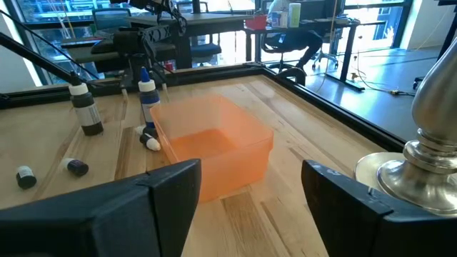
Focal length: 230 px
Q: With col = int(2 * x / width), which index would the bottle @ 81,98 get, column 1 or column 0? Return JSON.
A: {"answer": "column 0"}
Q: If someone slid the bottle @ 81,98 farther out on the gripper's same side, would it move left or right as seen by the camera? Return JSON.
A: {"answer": "left"}
